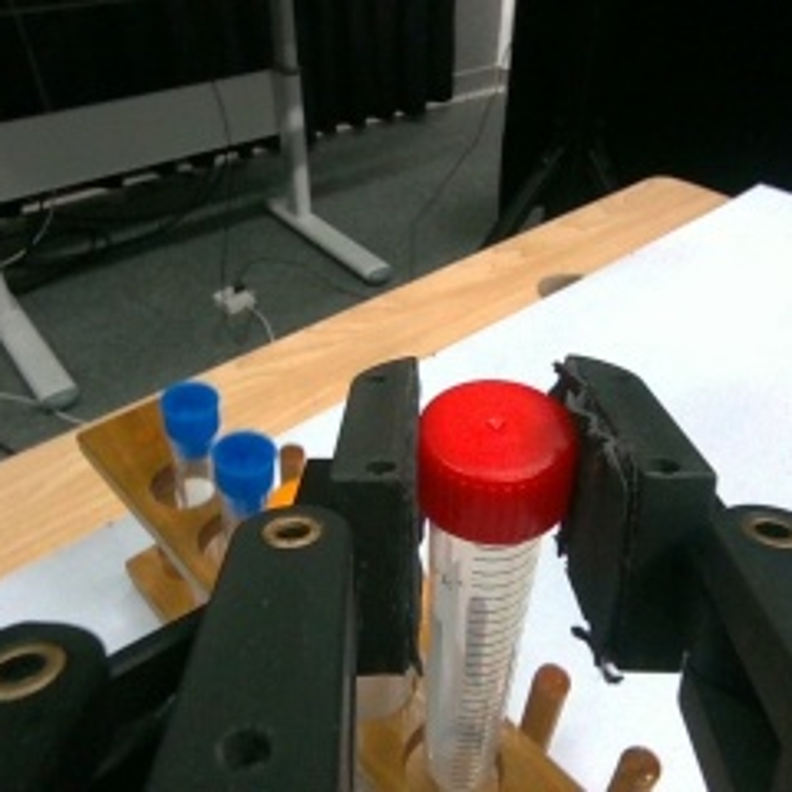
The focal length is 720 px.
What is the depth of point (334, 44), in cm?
219.8
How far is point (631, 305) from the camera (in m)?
0.477
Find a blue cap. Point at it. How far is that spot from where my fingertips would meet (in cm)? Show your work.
Where the fingertips would meet: pixel (488, 438), depth ≈ 11.2 cm
Blue cap: pixel (193, 397), depth ≈ 20.4 cm
Forward = object depth - fingertip depth = 20.4 - 11.2 = 9.2 cm
Right of the fingertips ≈ -7.5 cm
Down from the fingertips ≈ -0.6 cm
Total distance = sqrt(forward^2 + right^2 + down^2) = sqrt(9.2^2 + (-7.5)^2 + (-0.6)^2) = 11.9 cm
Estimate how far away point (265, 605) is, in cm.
6.0
